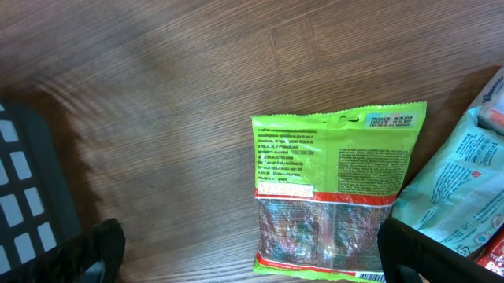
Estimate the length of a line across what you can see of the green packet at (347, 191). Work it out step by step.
Real span ≈ 12.3 cm
Opposite edges: (255, 193), (398, 191)
Span in pixels = √((398 − 255)² + (193 − 191)²) = 143 px
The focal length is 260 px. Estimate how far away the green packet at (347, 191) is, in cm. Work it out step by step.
Depth = focal length × real span / span in pixels = 260 × 12.3 / 143 = 22.4 cm
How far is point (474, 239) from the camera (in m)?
0.21
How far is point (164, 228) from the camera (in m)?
0.28
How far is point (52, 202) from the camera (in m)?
0.25
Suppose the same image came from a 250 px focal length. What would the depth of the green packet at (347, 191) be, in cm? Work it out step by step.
Depth = focal length × real span / span in pixels = 250 × 12.3 / 143 = 21.5 cm
